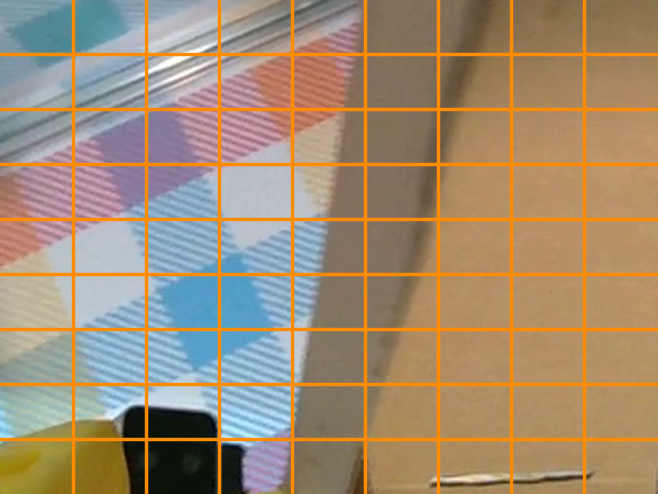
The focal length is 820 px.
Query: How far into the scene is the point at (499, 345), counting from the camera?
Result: The camera is 222 mm from the point at (499, 345).
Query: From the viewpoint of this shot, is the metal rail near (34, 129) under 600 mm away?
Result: no
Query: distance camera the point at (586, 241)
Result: The depth is 190 mm.
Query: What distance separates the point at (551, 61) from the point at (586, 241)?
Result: Roughly 56 mm in a straight line.
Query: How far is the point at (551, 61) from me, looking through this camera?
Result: The depth is 149 mm.
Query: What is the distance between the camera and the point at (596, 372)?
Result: Looks like 236 mm.
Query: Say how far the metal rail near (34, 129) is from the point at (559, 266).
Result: Looks like 733 mm.
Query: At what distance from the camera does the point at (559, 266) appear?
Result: Approximately 196 mm.
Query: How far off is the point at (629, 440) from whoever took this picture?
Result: Maybe 272 mm.
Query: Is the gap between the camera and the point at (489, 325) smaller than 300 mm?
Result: yes
